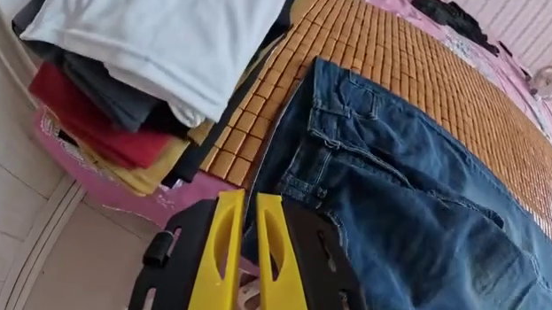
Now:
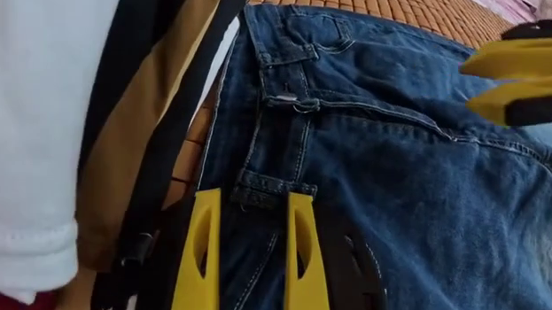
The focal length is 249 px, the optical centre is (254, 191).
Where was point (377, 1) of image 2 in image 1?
[375, 48]
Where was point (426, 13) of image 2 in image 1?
[411, 64]
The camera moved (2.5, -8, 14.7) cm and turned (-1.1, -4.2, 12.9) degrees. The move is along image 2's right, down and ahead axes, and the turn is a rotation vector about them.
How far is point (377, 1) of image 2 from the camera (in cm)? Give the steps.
Match in image 1: (375, 48)
Lens distortion: too large to triangulate
Depth ≈ 34.9 cm
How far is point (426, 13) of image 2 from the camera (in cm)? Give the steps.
Match in image 1: (411, 64)
Lens distortion: too large to triangulate
Depth ≈ 34.0 cm
